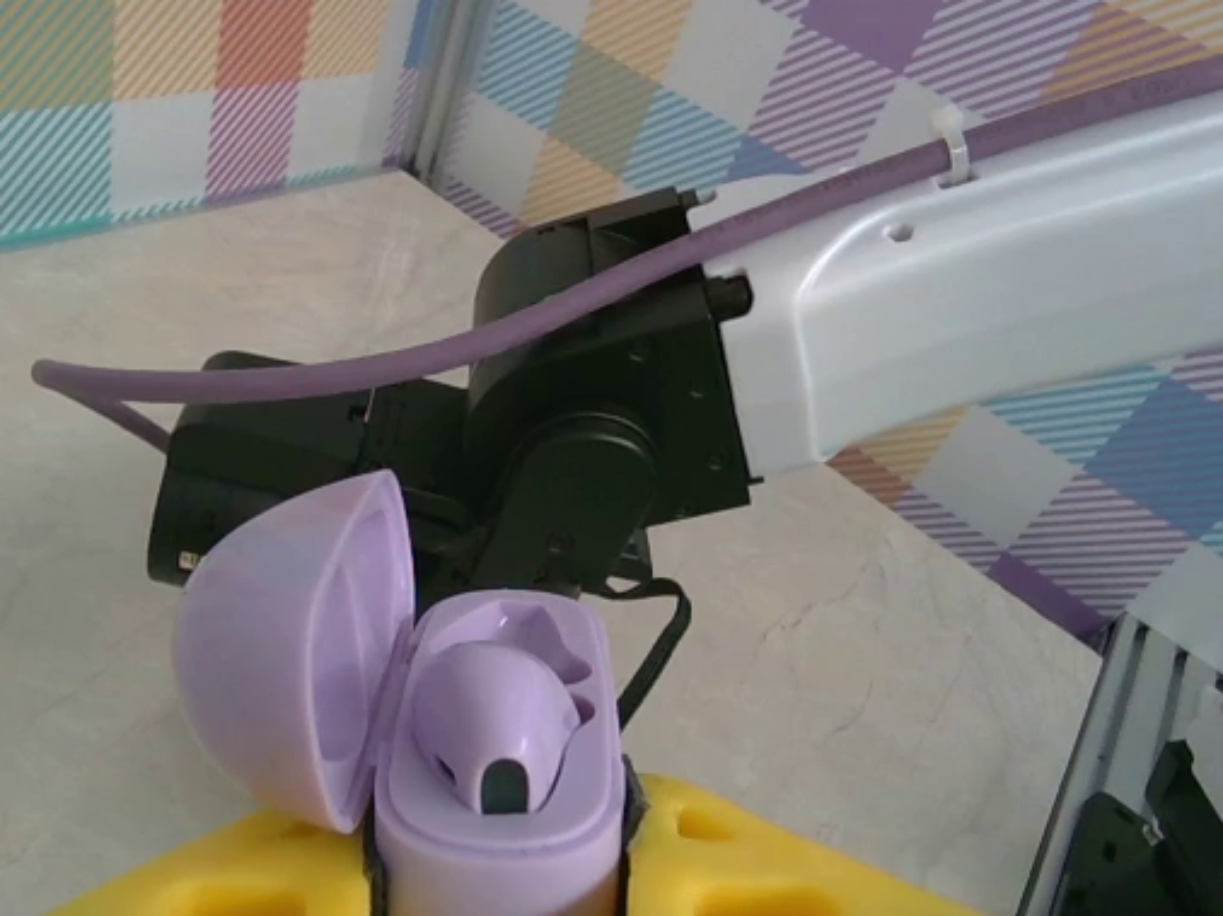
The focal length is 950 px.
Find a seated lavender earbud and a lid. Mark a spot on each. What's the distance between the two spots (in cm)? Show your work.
Seated lavender earbud: pixel (494, 716), depth ≈ 7.2 cm
Lid: pixel (296, 610), depth ≈ 6.9 cm
Offset in the image plane ≈ 1.7 cm
Depth offset = 7.2 - 6.9 = 0.3 cm
Total distance = √(offset in the image plane² + depth offset²) = √(1.7² + 0.3²) = 1.7 cm
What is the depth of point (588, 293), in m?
0.21
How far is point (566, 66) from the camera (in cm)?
84.3
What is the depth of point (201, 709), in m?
0.07
